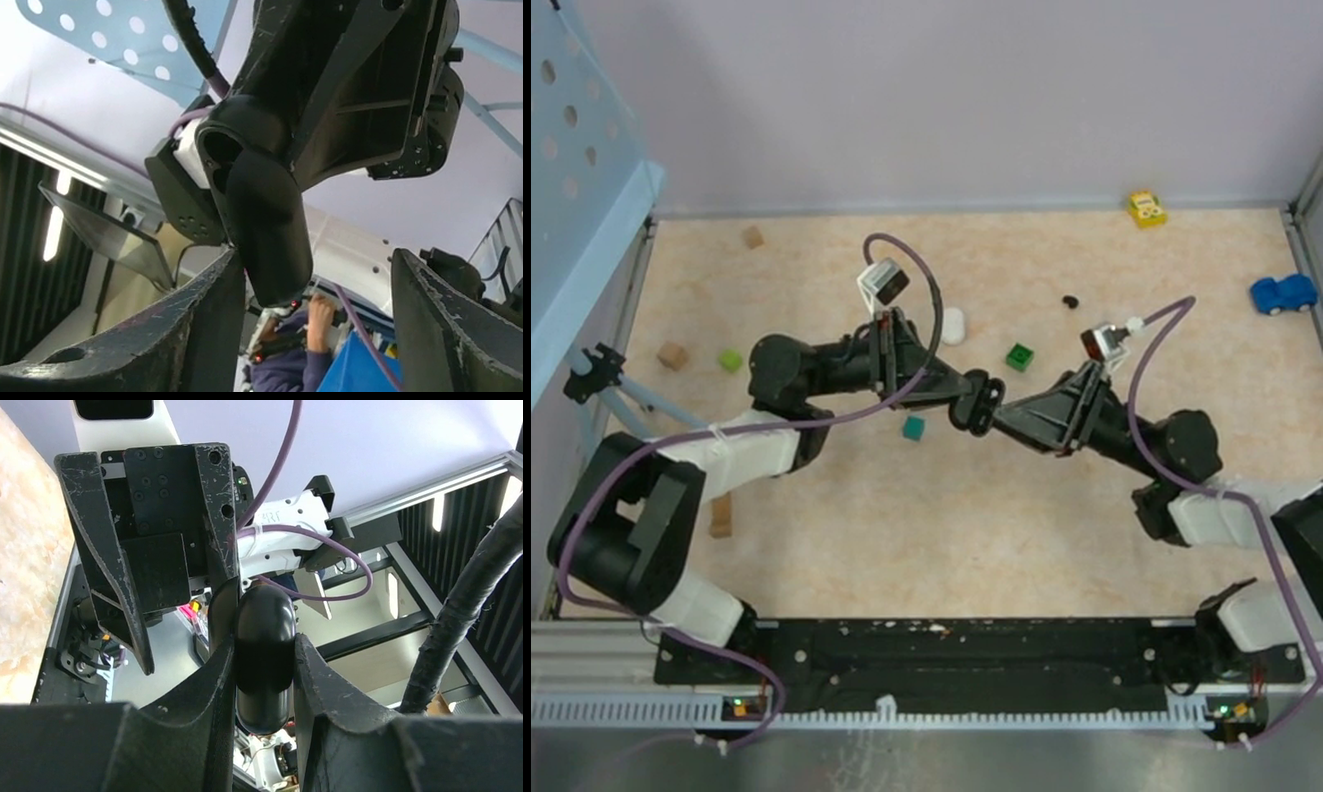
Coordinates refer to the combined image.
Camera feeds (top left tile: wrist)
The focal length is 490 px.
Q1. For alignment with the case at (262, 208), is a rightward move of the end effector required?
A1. no

